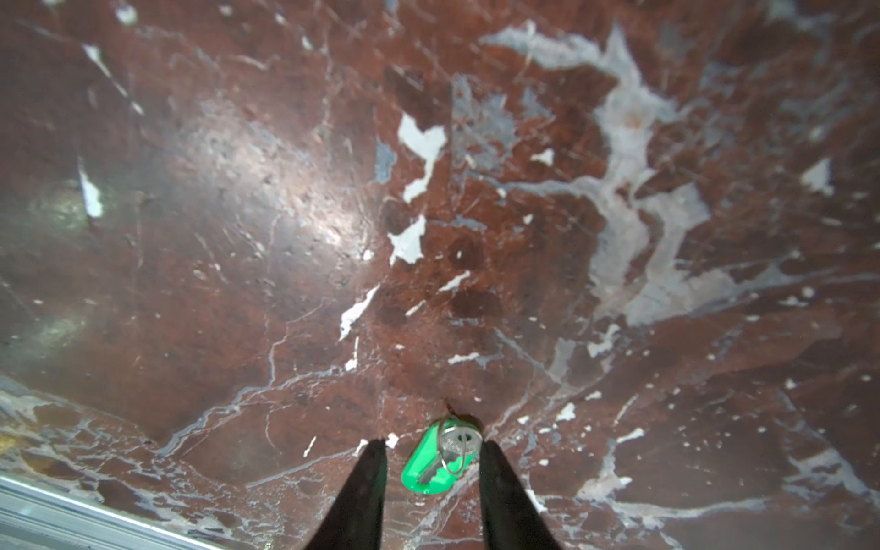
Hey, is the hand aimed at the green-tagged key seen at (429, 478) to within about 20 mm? nope
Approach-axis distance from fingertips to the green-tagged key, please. 20 mm
